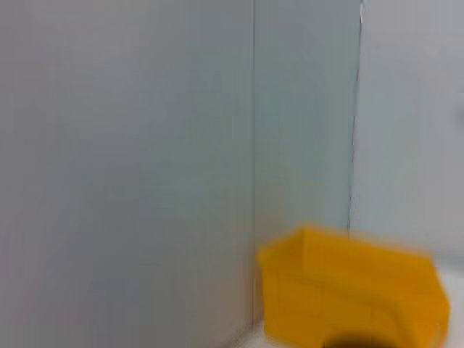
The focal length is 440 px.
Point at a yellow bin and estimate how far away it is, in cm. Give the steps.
Position in the image: (354, 297)
Endpoints: (262, 287), (443, 287)
Apparent size = 443 - 262 = 181 px
Actual size ≈ 23.7 cm
Distance from the camera = focal length * actual size / apparent size = 440 * 23.7 / 181 = 57.6 cm
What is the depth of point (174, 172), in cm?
46.7
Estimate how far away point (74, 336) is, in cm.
38.8
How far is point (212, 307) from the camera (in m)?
0.56
